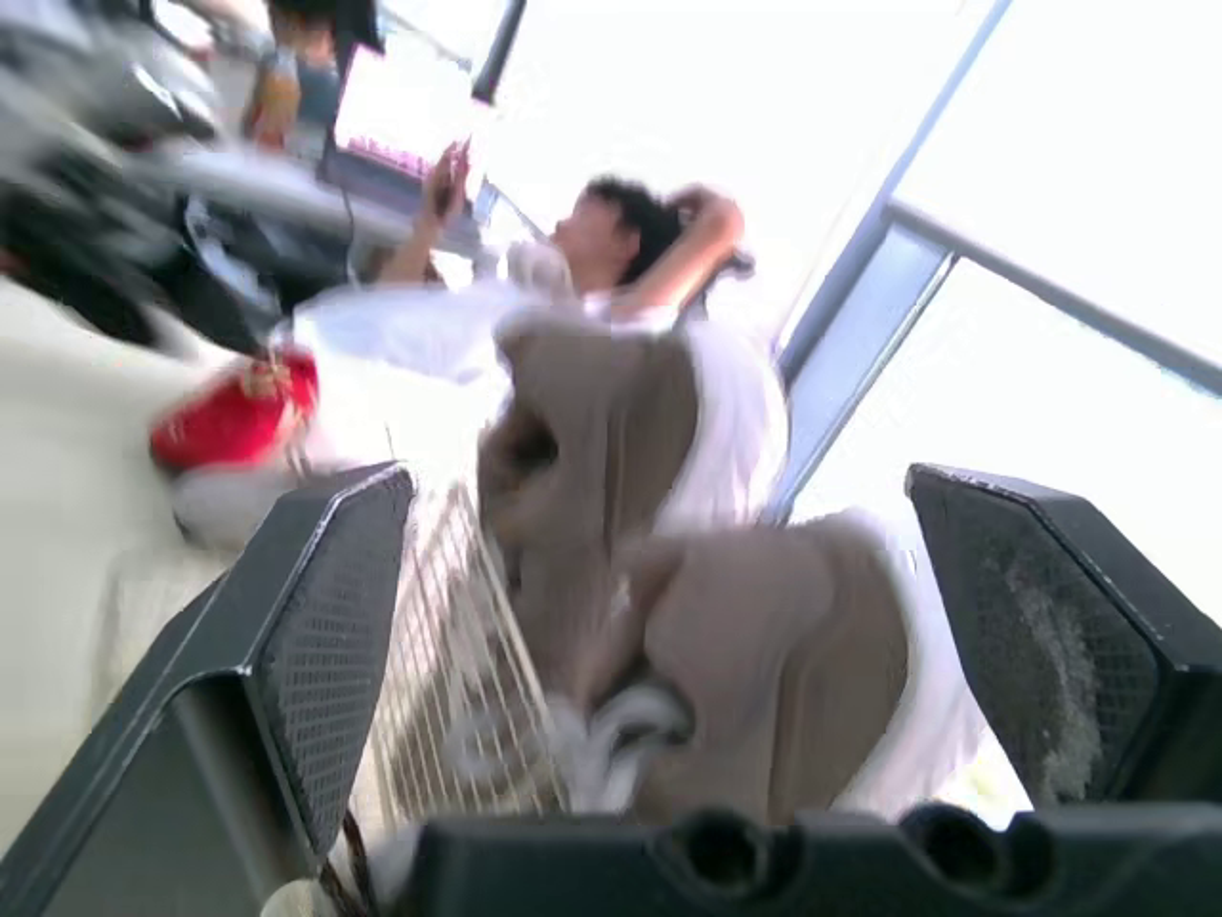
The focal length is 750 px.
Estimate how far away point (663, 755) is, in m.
0.200
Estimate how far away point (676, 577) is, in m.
0.214
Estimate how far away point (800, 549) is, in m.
0.212
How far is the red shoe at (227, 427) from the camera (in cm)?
55.8
